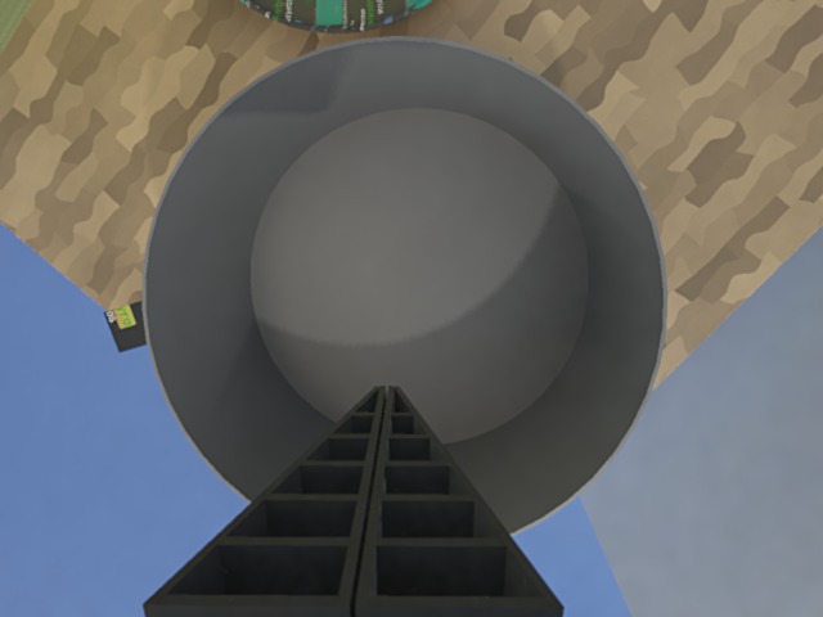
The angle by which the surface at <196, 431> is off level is 89 deg.
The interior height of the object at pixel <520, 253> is 12.9 centimeters.
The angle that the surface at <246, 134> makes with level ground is 89 deg.
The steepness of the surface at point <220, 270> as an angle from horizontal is 88 deg.
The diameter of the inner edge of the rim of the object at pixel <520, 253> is 25.3 centimeters.
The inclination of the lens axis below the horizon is 79 deg.
